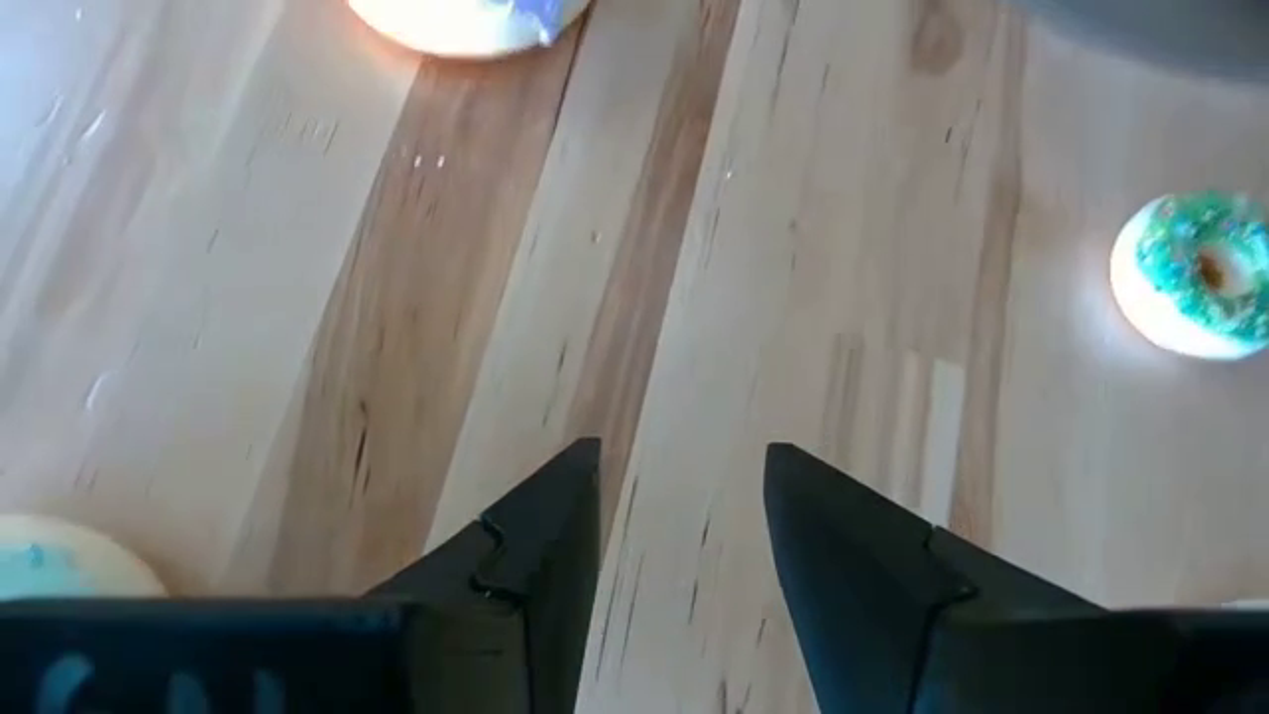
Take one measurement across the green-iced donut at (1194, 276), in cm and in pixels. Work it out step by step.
Real size ≈ 4.9 cm
Opposite edges: (1189, 193), (1189, 356)
Size in the image = 356 - 193 = 163 px
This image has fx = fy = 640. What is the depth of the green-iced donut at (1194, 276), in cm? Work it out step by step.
Distance = focal length · real size / size in the image = 640 · 4.9 / 163 = 19.2 cm
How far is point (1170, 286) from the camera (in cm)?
18.4
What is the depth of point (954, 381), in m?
0.189
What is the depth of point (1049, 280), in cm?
20.0
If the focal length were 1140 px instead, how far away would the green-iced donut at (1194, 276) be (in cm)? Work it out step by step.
Distance = focal length · real size / size in the image = 1140 · 4.9 / 163 = 34.3 cm
